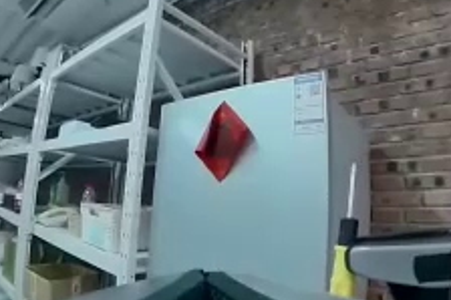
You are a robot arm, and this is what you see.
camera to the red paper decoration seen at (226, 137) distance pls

73.7cm.

